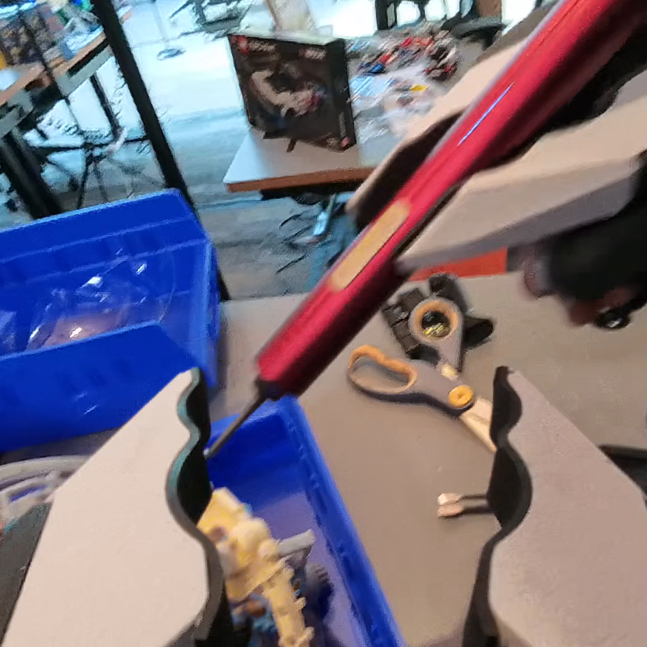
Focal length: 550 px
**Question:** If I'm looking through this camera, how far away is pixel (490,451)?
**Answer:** 37 centimeters

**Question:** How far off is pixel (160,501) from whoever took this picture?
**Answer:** 9 centimeters

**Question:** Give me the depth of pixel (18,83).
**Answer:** 258 centimeters

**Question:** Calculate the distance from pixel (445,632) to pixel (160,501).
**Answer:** 26 centimeters

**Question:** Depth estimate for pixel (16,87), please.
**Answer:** 256 centimeters

